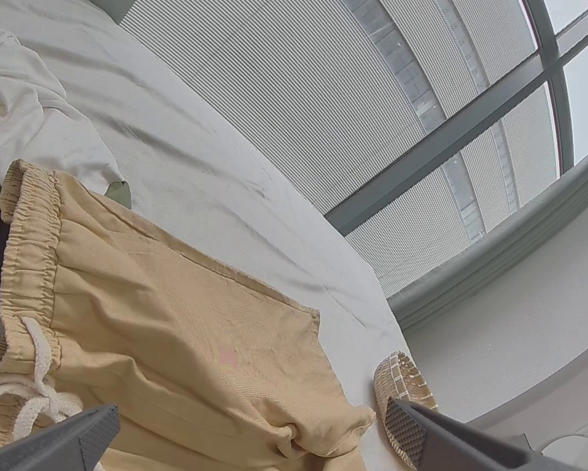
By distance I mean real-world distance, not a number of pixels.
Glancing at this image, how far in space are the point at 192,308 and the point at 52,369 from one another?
0.568ft

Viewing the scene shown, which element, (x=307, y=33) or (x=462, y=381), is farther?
(x=462, y=381)

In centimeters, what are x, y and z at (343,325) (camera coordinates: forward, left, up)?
(62.4, -11.7, -20.3)

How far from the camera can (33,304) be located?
0.108 meters

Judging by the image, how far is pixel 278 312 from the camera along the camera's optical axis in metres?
0.412

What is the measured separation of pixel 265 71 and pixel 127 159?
93.9cm

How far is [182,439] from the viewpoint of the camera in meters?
0.159

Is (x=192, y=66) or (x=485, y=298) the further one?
(x=485, y=298)

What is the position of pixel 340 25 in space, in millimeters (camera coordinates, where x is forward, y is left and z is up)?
(1031, -216, 856)

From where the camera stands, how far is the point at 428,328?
1.920 m

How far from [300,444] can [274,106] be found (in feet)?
3.944

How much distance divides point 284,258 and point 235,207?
14.0 cm

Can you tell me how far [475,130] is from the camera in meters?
1.272

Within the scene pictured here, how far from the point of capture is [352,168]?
1434 millimetres

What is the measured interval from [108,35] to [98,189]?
658mm

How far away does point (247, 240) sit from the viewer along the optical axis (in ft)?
1.551

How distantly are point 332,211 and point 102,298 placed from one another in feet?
4.830

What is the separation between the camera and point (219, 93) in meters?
1.073

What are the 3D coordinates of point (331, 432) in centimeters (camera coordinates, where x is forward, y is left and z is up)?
(25.1, -4.4, -19.9)

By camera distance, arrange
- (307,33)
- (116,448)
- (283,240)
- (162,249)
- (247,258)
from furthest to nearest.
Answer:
(307,33) > (283,240) > (247,258) > (162,249) > (116,448)

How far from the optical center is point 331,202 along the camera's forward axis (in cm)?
153.2

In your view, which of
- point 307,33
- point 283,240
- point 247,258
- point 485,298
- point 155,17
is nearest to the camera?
point 247,258

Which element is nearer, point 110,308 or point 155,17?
point 110,308
